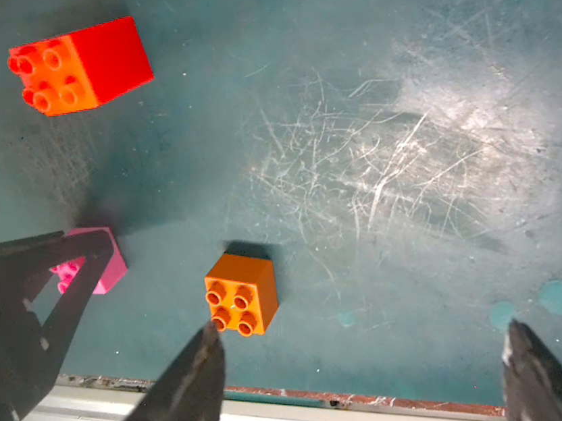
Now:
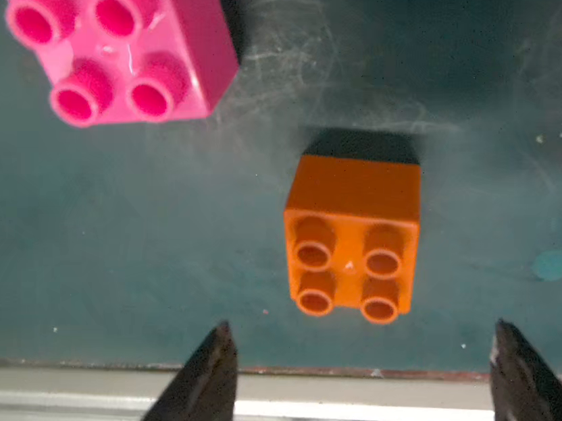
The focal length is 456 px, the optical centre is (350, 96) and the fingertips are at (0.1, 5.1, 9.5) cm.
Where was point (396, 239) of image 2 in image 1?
[248, 292]
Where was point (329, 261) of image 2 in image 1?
[220, 302]
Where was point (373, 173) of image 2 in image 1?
[249, 263]
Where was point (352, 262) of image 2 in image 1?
[231, 303]
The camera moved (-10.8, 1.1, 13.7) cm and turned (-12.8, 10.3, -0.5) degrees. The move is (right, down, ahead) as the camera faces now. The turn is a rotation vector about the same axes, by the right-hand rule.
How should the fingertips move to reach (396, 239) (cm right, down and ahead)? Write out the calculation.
In image 1: (248, 292)
Lens distortion: small
Without the rotation = (248, 292) rotated by (12.8, -10.3, 0.5) degrees = (166, 186)
Shift in x = 166 - 396 = -230 px
Pixels from centre = 166 - 350 = -184 px
Depth = (focal length * move right - pixels from centre * move ahead) / shift = (456 * (-10.8) - (-184) * 13.7) / (-230) = (-4924.8 - (-2520.8)) / (-230) = -2404 / (-230) = 10.5 cm
Right of the camera ≈ 1.1 cm
Down from the camera ≈ 3.0 cm
From the fingertips = (right, down, depth) - fingertips = (1.1, 3.0, 10.5) - (0.1, 5.1, 9.5) = (1.0, -2.1, 1.0) cm
Between the fingers? no
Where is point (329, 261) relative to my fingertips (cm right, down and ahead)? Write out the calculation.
In image 1: (220, 302)
Lens distortion: small
Without the rotation = (220, 302) rotated by (12.8, -10.3, 0.5) degrees = (137, 197)
Shift in x = 137 - 329 = -192 px
Pixels from centre = 137 - 350 = -213 px
Depth = (focal length * move right - pixels from centre * move ahead) / shift = (456 * (-10.8) - (-213) * 13.7) / (-192) = (-4924.8 - (-2918.1)) / (-192) = -2006.7 / (-192) = 10.5 cm
Right of the camera ≈ -0.5 cm
Down from the camera ≈ 3.5 cm
From the fingertips = (right, down, depth) - fingertips = (-0.5, 3.5, 10.5) - (0.1, 5.1, 9.5) = (-0.6, -1.6, 1.0) cm
Between the fingers? maybe
